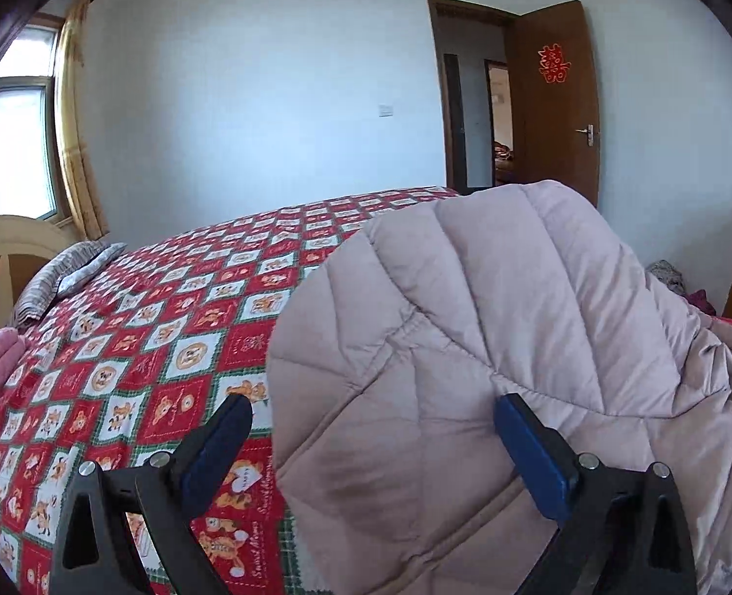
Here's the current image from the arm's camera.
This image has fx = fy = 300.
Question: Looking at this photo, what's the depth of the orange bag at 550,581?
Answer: Not in frame.

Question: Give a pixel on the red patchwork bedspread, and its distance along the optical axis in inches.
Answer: 140,364, 13.8 inches

